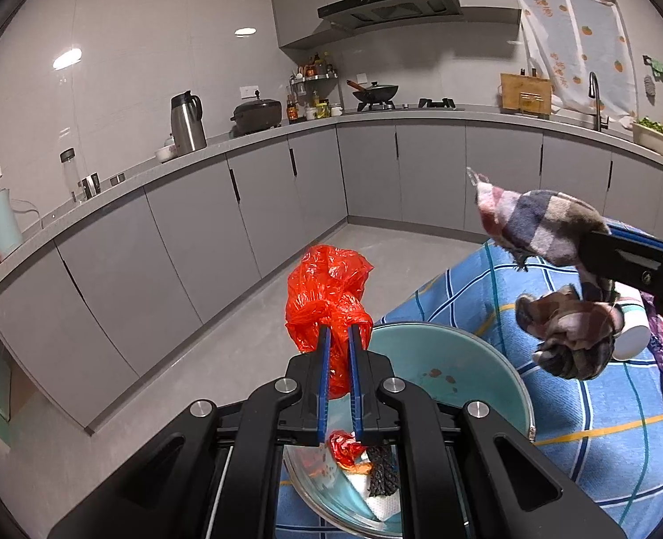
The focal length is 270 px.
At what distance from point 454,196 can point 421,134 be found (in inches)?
15.87

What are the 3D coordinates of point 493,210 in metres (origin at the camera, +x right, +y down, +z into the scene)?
(0.067, -0.025, 0.098)

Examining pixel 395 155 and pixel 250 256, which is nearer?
pixel 250 256

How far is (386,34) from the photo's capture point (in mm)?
1464

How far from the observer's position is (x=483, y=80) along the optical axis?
131.8 cm

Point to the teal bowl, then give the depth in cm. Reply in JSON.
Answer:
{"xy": [461, 364], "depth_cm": 26.6}

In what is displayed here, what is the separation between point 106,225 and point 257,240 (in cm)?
74.3

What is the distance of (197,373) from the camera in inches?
38.82

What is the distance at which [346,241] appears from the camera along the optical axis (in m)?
1.752

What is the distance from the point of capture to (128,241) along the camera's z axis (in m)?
0.769

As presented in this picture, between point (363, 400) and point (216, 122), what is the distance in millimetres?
1878

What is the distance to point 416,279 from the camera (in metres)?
1.318

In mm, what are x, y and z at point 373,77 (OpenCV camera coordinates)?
(317, -1497, 1738)

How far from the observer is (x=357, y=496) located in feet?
0.923

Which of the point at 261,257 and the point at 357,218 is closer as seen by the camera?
the point at 261,257

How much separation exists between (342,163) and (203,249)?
42.94 inches

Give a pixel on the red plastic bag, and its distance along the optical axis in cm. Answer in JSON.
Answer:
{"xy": [327, 302], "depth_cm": 14.2}

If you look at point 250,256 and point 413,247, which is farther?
point 413,247

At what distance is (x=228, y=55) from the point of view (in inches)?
52.82
